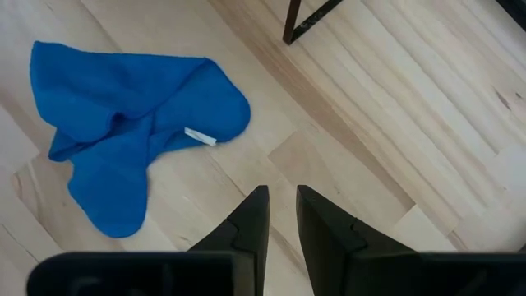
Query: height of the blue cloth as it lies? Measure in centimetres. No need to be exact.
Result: 5 cm
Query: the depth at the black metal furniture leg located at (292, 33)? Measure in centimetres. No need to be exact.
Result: 29 cm
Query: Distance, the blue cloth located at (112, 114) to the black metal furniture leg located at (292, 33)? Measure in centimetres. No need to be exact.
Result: 20 cm
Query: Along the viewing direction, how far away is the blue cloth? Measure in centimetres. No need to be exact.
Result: 26 cm
